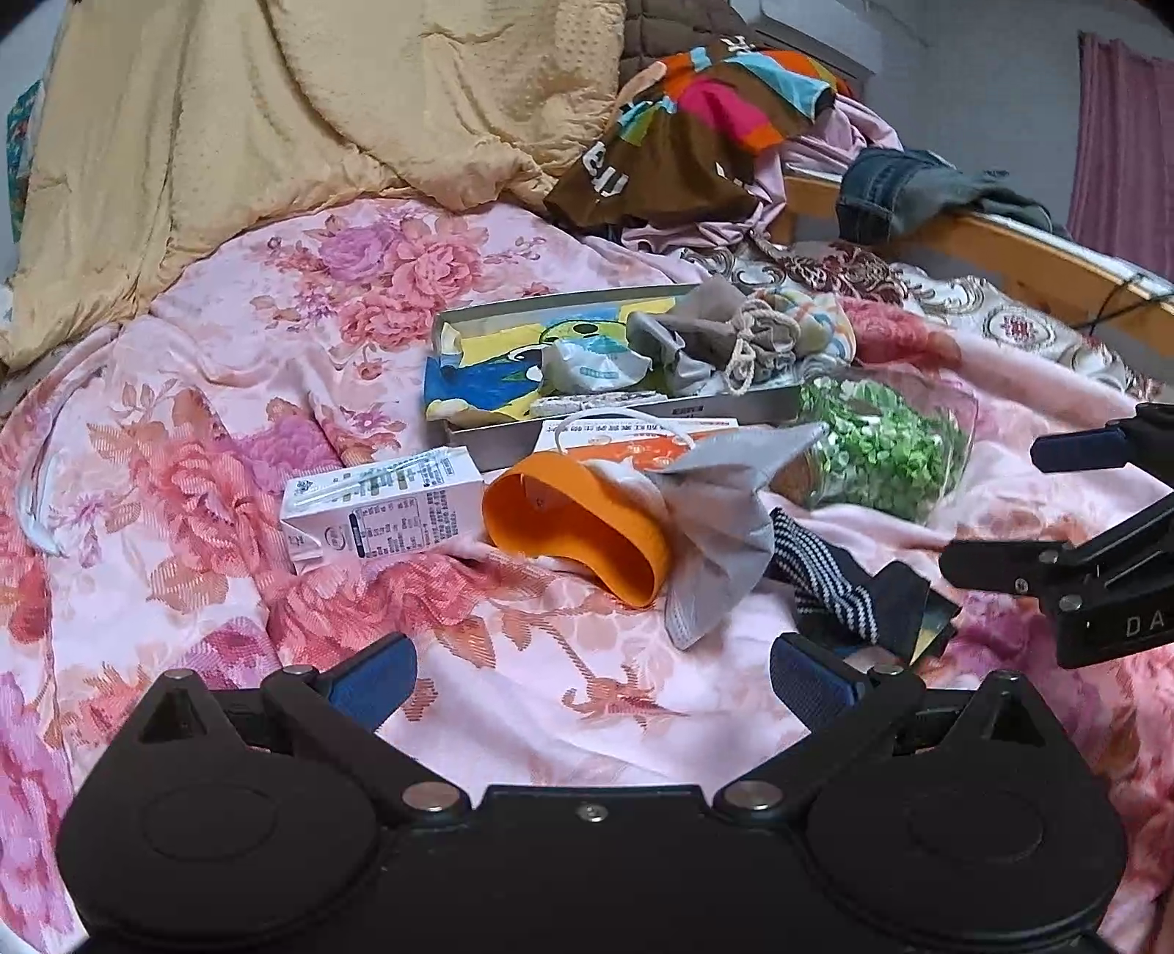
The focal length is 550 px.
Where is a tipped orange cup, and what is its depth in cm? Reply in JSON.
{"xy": [580, 529], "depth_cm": 25.7}
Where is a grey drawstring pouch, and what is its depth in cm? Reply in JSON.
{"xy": [734, 331], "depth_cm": 39.8}
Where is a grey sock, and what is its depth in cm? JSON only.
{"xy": [723, 529], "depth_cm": 22.0}
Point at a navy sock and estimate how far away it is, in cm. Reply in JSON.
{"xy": [844, 580], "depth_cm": 25.8}
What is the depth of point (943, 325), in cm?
42.4
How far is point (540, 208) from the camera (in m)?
0.772
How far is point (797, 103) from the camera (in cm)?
62.4
